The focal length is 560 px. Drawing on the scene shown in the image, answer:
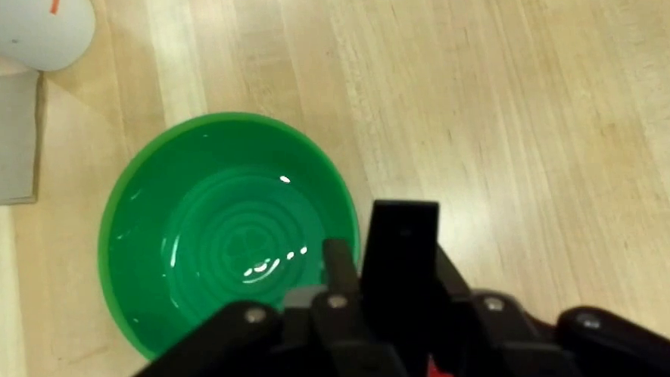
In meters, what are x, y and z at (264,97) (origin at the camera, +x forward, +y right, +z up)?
(0.319, -0.041, 0.052)

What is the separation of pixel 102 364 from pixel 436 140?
0.727ft

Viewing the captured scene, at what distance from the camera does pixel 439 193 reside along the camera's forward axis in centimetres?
29.3

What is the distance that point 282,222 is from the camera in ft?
0.944

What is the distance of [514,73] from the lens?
30.1 centimetres

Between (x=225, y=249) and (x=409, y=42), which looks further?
(x=409, y=42)

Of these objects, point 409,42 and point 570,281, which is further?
point 409,42

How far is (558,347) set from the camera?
0.352 feet

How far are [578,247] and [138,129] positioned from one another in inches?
9.76

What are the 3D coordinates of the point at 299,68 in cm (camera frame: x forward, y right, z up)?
(32.0, -2.1, 6.8)

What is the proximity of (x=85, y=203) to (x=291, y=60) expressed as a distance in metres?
0.149

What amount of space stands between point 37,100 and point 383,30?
0.716ft

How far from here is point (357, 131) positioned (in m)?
0.307

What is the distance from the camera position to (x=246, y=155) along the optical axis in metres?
0.281

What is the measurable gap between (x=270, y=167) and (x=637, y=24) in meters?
0.197

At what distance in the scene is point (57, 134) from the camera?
1.094 ft

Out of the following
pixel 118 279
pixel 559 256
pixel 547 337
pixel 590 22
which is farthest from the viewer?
pixel 590 22

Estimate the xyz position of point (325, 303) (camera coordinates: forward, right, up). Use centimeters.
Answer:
(12.5, -0.2, -2.6)

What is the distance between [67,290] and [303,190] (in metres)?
0.154

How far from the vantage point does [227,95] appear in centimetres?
32.3

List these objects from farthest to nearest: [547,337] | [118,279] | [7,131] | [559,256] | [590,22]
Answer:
[7,131], [590,22], [559,256], [118,279], [547,337]

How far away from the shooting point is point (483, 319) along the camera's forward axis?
12.3cm
